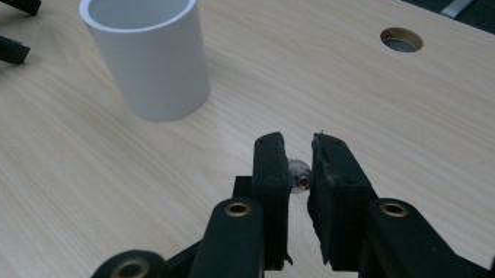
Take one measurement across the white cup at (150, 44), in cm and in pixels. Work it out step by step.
Real span ≈ 7.9 cm
Edges: (108, 67), (198, 20)
Span in the image = √((198 - 108)² + (67 - 20)²) = 102 px
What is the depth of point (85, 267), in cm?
21.1
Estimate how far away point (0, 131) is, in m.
0.28
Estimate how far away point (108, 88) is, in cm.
31.3
